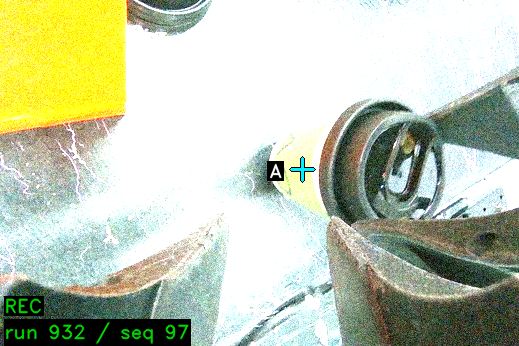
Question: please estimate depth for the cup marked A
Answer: 0.205 metres.

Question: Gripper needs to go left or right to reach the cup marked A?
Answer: Right.

